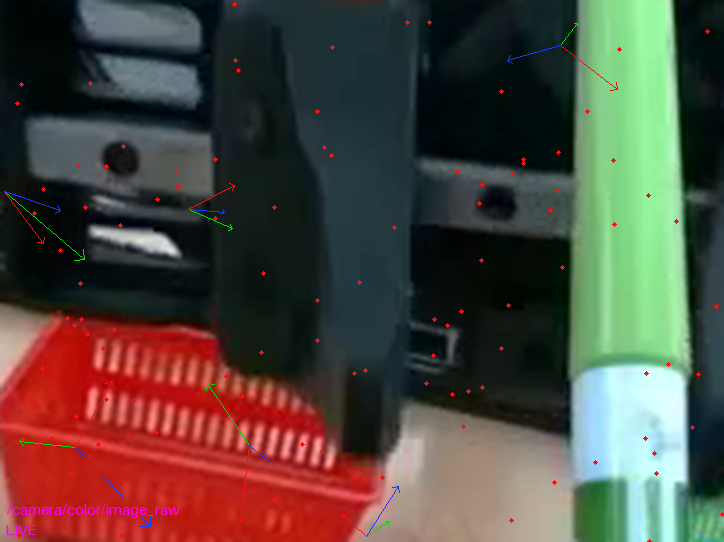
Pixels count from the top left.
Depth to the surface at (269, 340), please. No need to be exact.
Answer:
Approximately 18 cm.
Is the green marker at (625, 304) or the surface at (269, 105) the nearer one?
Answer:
The green marker at (625, 304).
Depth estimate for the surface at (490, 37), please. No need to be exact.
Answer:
Approximately 19 cm.
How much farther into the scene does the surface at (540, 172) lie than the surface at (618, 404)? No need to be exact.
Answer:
Approximately 9 cm.
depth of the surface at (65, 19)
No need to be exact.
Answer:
Approximately 20 cm.
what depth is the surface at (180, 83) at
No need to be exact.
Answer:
Approximately 20 cm.
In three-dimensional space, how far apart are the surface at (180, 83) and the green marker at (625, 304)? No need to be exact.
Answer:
Approximately 12 cm.
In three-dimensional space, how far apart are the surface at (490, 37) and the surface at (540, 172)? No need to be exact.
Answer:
Approximately 2 cm.
